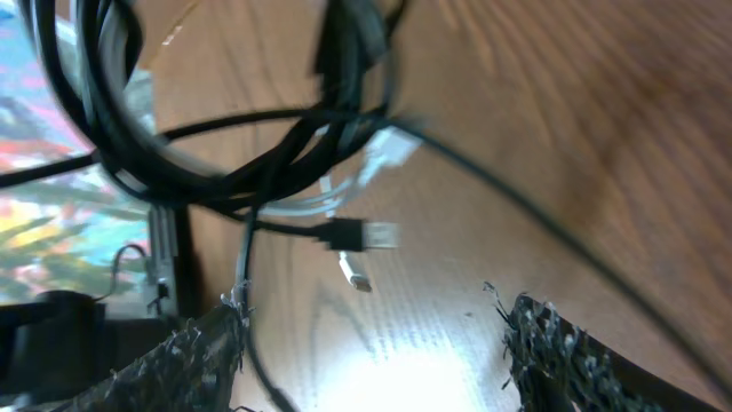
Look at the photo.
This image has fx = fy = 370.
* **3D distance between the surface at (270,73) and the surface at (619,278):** 41 cm
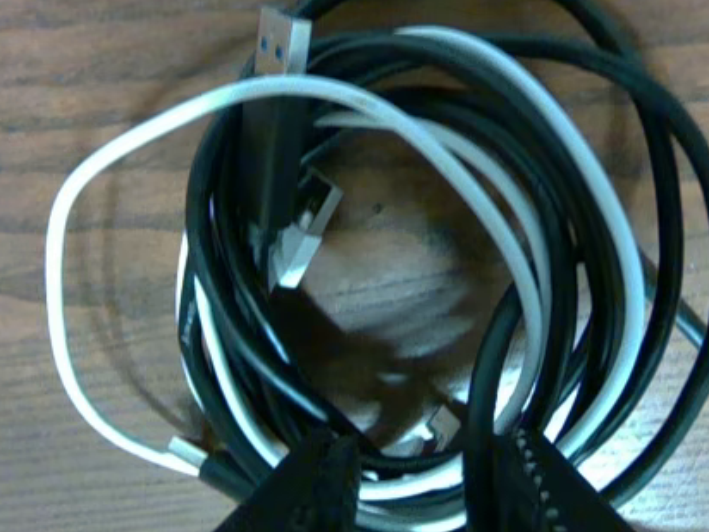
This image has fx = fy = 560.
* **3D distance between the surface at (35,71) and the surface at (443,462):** 13 cm
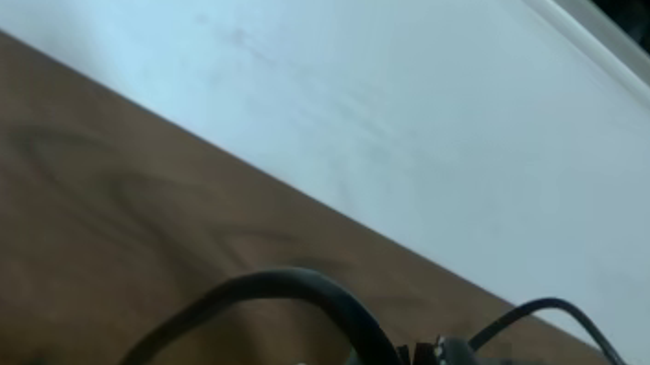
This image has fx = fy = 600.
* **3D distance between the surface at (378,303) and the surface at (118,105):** 36 cm
